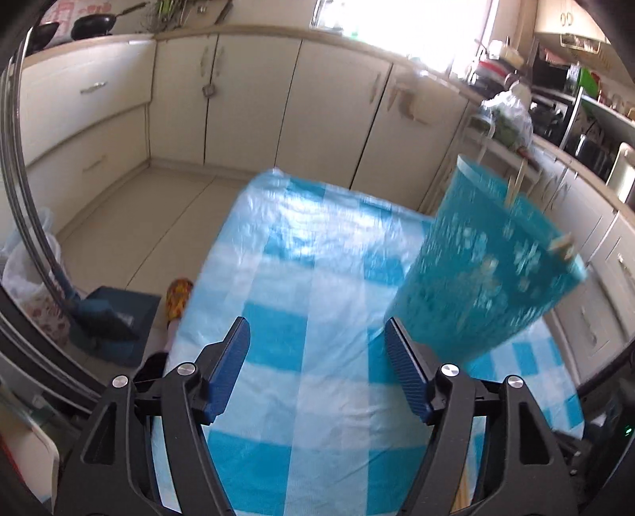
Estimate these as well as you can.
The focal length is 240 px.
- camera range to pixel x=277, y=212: 29.9cm
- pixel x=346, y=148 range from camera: 98.3cm
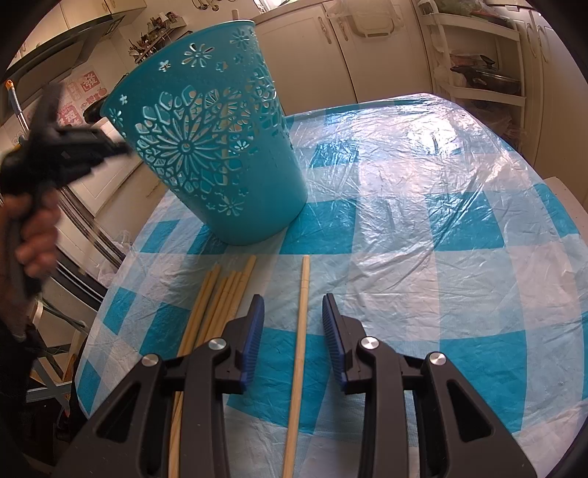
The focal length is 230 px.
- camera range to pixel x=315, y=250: 16.0cm
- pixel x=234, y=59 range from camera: 9.1cm
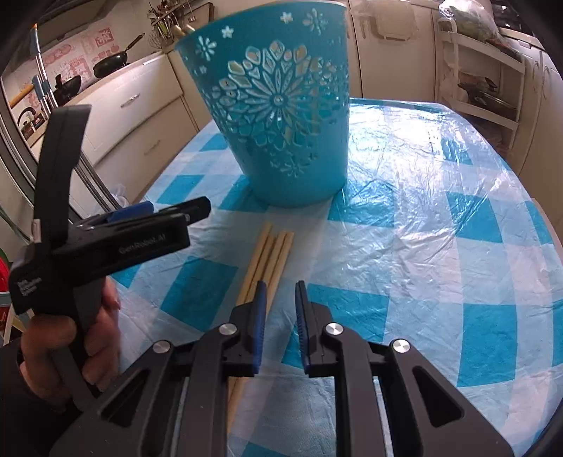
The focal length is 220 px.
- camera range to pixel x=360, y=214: 16.9cm
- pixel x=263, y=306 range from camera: 9.9cm
